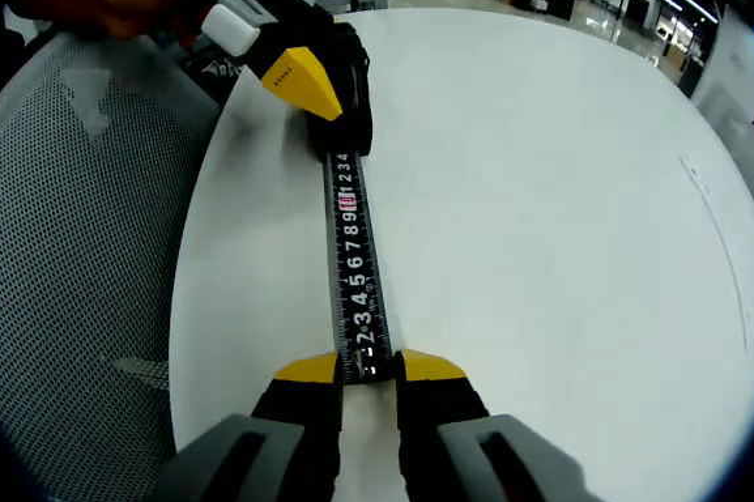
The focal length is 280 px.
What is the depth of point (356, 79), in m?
0.157
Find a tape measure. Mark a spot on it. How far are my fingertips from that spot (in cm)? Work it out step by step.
Where the fingertips would meet: pixel (380, 348), depth ≈ 12.5 cm
Tape measure: pixel (365, 349), depth ≈ 11.1 cm
Forward = object depth − fingertip depth = 11.1 − 12.5 = -1.4 cm
Right of the fingertips ≈ -0.7 cm
Down from the fingertips ≈ -0.6 cm
Distance = √(forward² + right² + down²) = √((-1.4)² + (-0.7)² + (-0.6)²) = 1.7 cm
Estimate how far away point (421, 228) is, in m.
0.163
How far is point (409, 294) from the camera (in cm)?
14.2
